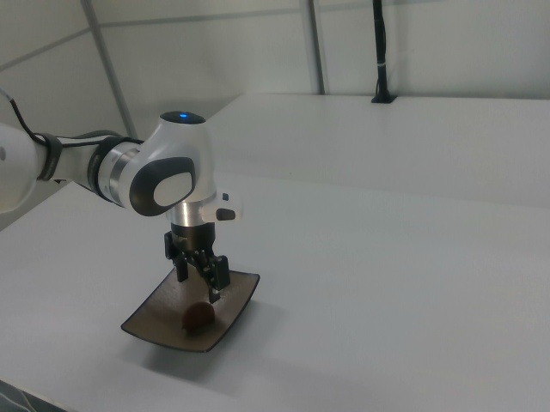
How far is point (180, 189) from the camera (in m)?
0.77
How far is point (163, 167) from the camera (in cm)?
74.2
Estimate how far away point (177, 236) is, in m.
0.88
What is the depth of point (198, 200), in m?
0.83
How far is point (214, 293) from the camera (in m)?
0.93
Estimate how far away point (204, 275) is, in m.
0.92
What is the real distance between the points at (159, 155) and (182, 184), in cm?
5.5
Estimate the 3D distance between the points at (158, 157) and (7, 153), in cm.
22.7
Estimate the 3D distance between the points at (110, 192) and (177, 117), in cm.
14.9
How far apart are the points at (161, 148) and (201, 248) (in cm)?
21.1
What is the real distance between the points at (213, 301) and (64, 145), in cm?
38.4
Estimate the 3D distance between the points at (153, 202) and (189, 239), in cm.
15.1
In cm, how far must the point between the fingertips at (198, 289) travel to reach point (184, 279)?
4.2
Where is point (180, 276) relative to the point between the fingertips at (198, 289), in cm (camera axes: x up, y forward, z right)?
2.3, 1.0, -3.7
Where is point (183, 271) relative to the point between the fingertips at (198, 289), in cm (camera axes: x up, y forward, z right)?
3.2, 1.2, -3.1
